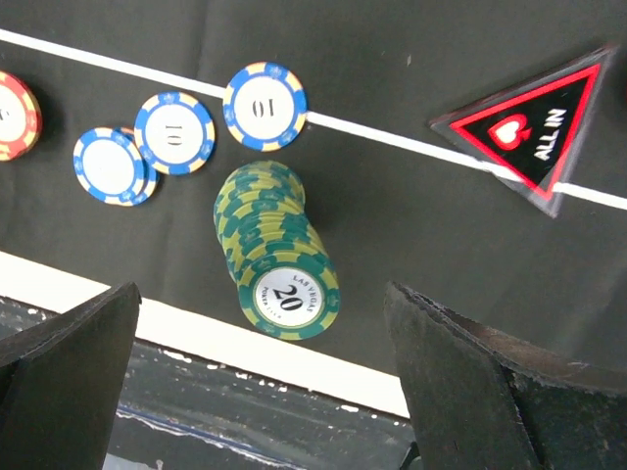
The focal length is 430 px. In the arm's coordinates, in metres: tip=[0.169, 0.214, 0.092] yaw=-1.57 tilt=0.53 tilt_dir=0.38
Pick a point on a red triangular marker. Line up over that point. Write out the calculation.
Red triangular marker: at (541, 117)
Spot straight below the gripper: (269, 292)
Offset right in the image: about 0.104 m
Offset up in the image: about 0.065 m
Image right, in the arm's axes = (cos(yaw), sin(yaw)) = (cos(-1.57), sin(-1.57)) = (0.001, -1.000)
Image up, in the arm's axes = (-sin(yaw), cos(yaw)) = (1.000, 0.001)
Move = offset right * image right + offset up * image up = 0.104 * (0.001, -1.000) + 0.065 * (1.000, 0.001) = (0.065, -0.104) m
Target = tip + move = (0.169, 0.214) + (0.065, -0.104) = (0.234, 0.110) m
Distance to move = sqrt(0.065^2 + (-0.104)^2) = 0.123 m
Lined up before the move (within 0.02 m)? 0.123 >= 0.02, so no
